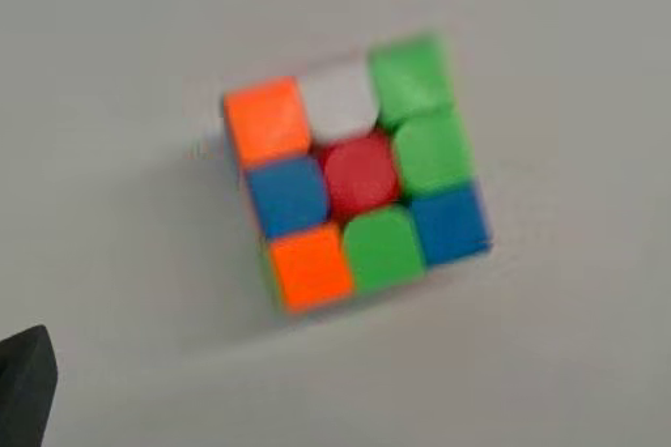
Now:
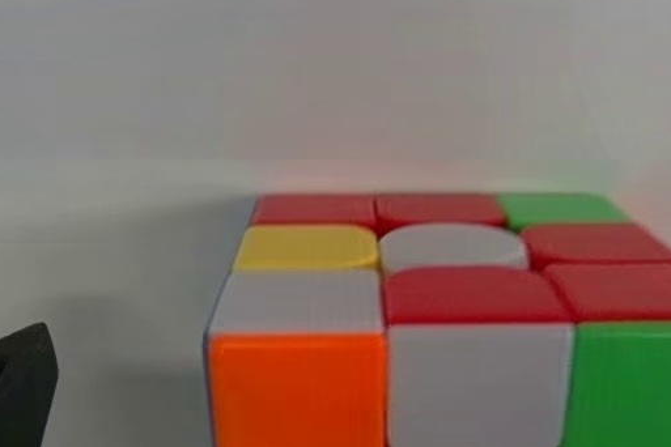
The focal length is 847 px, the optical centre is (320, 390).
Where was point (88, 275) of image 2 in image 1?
[148, 201]
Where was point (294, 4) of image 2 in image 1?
[223, 37]
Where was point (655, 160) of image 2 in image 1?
hidden
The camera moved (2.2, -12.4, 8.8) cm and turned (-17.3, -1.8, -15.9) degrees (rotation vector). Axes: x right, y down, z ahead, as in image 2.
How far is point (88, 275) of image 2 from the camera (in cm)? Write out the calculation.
Match in image 1: (148, 201)
Lens distortion: small
Without the rotation = (148, 201) rotated by (17.3, 1.8, 15.9) degrees = (259, -135)
Parallax in y = -135 - 275 = -410 px
Pixels from centre = -135 - 390 = -525 px
Depth = (focal length * move down - pixels from centre * move ahead) / parallax = (847 * (-12.4) - (-525) * 8.8) / (-410) = (-10502.8 - (-4620)) / (-410) = -5882.8 / (-410) = 14.3 cm
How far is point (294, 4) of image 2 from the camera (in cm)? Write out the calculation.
Match in image 1: (223, 37)
Lens distortion: small
Without the rotation = (223, 37) rotated by (17.3, 1.8, 15.9) degrees = (394, -328)
Parallax in y = -328 - 4 = -332 px
Pixels from centre = -328 - 390 = -718 px
Depth = (focal length * move down - pixels from centre * move ahead) / parallax = (847 * (-12.4) - (-718) * 8.8) / (-332) = (-10502.8 - (-6318.4)) / (-332) = -4184.4 / (-332) = 12.6 cm
